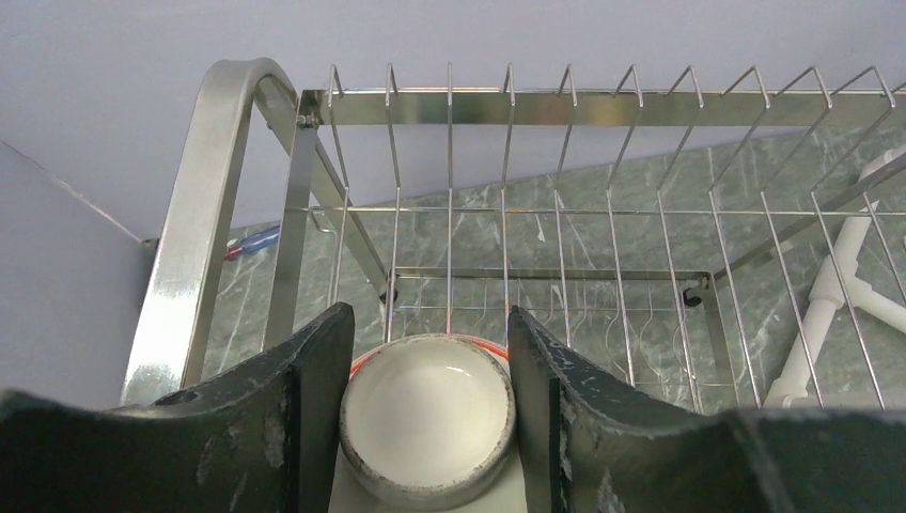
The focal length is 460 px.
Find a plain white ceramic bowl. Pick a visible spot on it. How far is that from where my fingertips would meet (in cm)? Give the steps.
Where the fingertips would meet: pixel (432, 313), depth ≈ 14.9 cm
Plain white ceramic bowl: pixel (428, 401), depth ≈ 12.3 cm
Forward = object depth − fingertip depth = 12.3 − 14.9 = -2.6 cm
Right of the fingertips ≈ 0.0 cm
Down from the fingertips ≈ 2.0 cm
Straight-line distance = √(forward² + right² + down²) = √((-2.6)² + 0.0² + 2.0²) = 3.3 cm
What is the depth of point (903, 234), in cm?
60.0
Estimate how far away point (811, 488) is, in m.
0.03
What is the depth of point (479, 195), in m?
0.64
